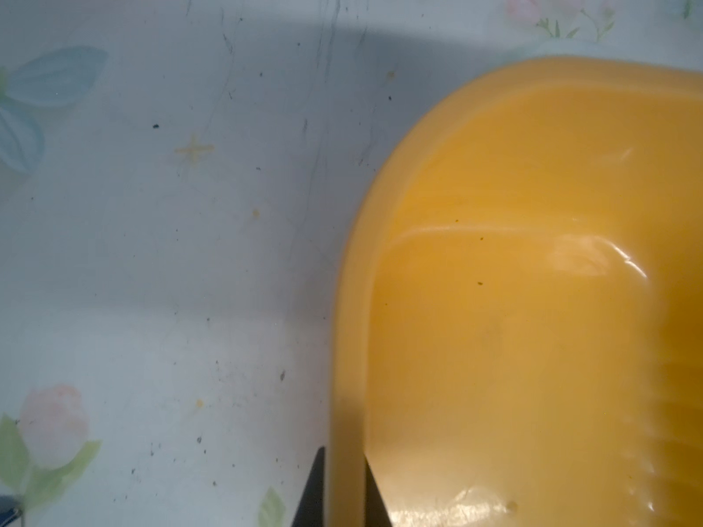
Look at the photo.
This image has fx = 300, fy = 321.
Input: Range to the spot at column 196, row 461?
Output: 16.9 centimeters.
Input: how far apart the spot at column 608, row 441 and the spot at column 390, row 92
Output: 22.4 centimeters.
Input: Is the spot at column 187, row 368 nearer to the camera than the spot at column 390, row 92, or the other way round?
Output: The spot at column 187, row 368.
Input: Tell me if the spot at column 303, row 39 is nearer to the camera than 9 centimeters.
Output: No.
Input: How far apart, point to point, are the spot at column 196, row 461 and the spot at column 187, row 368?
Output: 5.2 centimeters.
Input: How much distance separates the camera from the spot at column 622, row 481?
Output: 14.7 centimeters.
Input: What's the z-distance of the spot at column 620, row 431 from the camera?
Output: 14.8 centimeters.
